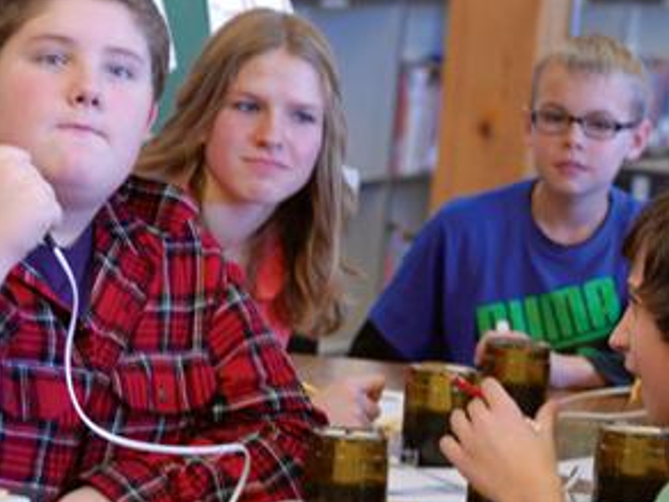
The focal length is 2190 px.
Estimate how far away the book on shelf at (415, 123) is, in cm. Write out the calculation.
Opposite edges: (423, 58), (410, 176)
Physical span ≈ 34.7 cm
Span in pixels = √((423 − 410)² + (176 − 58)²) = 119 px
Distance = focal length × physical span / span in pixels = 2190 × 34.7 / 119 = 638.6 cm
